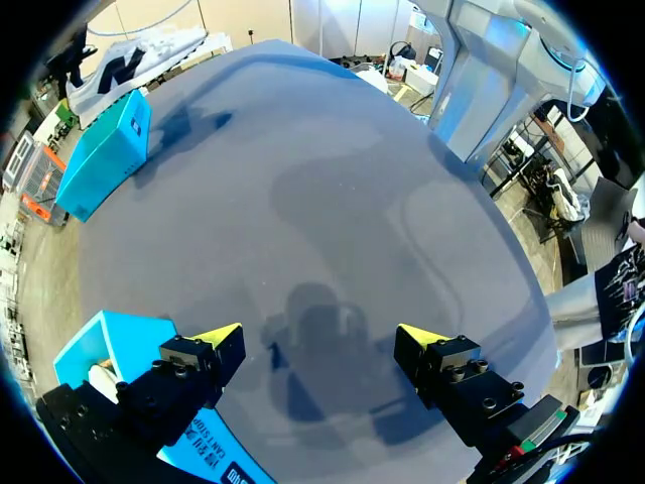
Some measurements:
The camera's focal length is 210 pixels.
* **nearest pick (the spot at <438, 309>, the spot at <408, 333>):** The spot at <408, 333>
* **the spot at <495, 325> z distance from camera:** 0.261 m
* **the spot at <368, 289> camera range:** 0.285 m
* **depth of the spot at <293, 299>:** 0.280 m
* **3D distance between the spot at <440, 258> and the spot at <408, 333>:** 0.256 m
* **distance camera to the spot at <147, 195>:** 0.340 m
